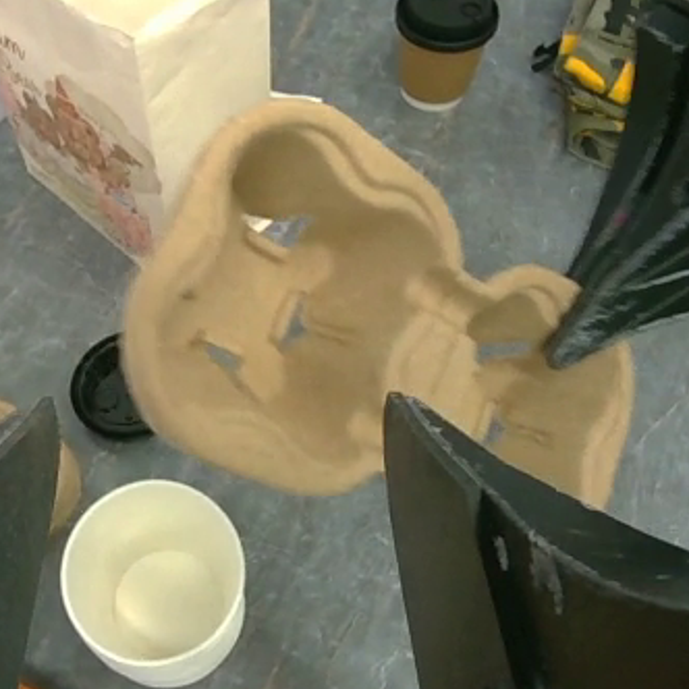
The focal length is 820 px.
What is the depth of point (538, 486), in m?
0.102
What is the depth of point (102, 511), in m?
0.408
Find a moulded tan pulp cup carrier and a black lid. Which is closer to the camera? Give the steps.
Moulded tan pulp cup carrier: pixel (268, 349), depth: about 27.5 cm
Black lid: pixel (449, 7), depth: about 68.5 cm
Depths: 27.5 < 68.5
Closer: moulded tan pulp cup carrier
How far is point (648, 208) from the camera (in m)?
0.266
